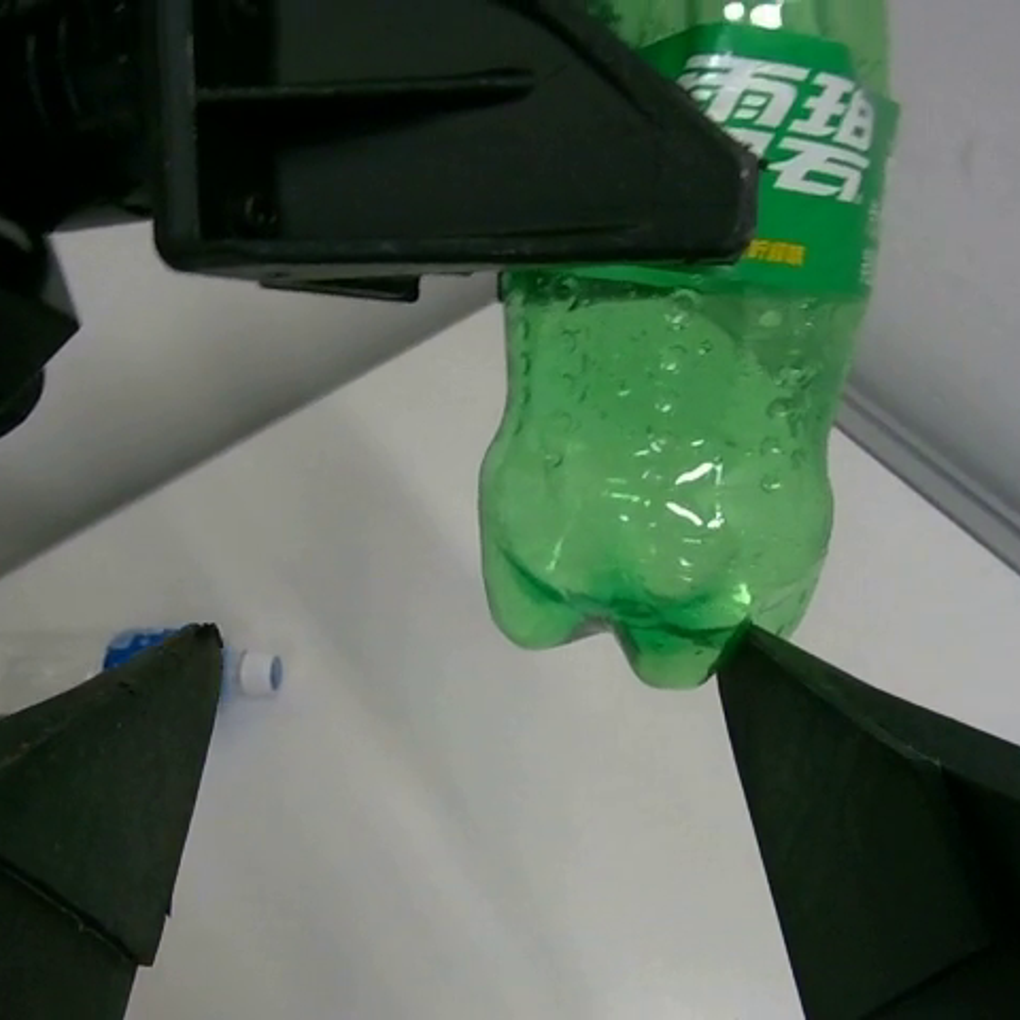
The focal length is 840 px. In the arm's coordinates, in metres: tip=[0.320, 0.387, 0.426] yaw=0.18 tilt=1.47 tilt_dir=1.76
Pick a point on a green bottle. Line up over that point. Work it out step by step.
Green bottle: at (655, 498)
Spot straight below the gripper: (538, 964)
Offset right in the picture ≈ 0.032 m
Offset up in the picture ≈ 0.008 m
Picture right, in the arm's axes = (cos(yaw), sin(yaw)) = (cos(0.18), sin(0.18)) = (0.984, 0.179)
Picture up, in the arm's axes = (-sin(yaw), cos(yaw)) = (-0.179, 0.984)
Move = offset right * picture right + offset up * picture up = 0.032 * (0.984, 0.179) + 0.008 * (-0.179, 0.984) = (0.030, 0.014) m
Target = tip + move = (0.320, 0.387) + (0.030, 0.014) = (0.350, 0.401) m
Length of the move = sqrt(0.030^2 + 0.014^2) = 0.033 m
Lined up before moving (within 0.02 m)? 0.033 >= 0.02, so no
